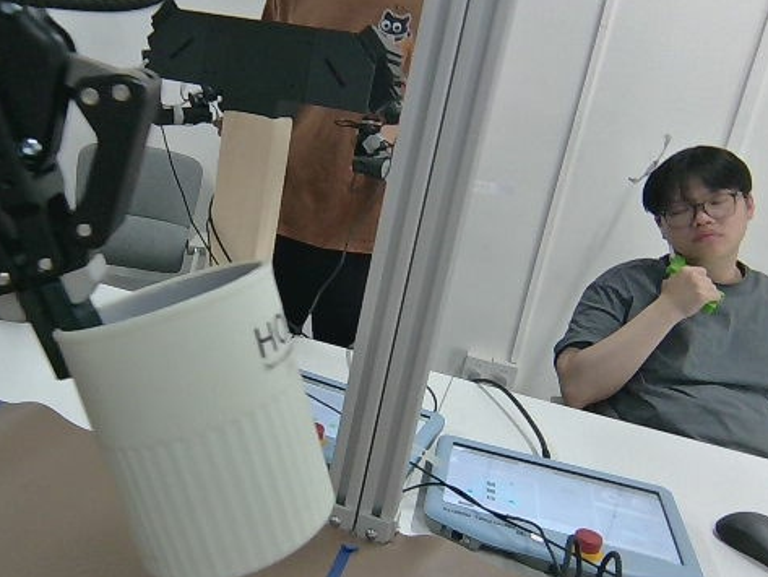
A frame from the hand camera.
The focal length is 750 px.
<question>How wide is the cup at (185, 377), for grasping purposes?</question>
<answer>Approx. 70 mm.</answer>
<question>depth from camera for the cup at (185, 377)</question>
<answer>Approx. 234 mm.</answer>
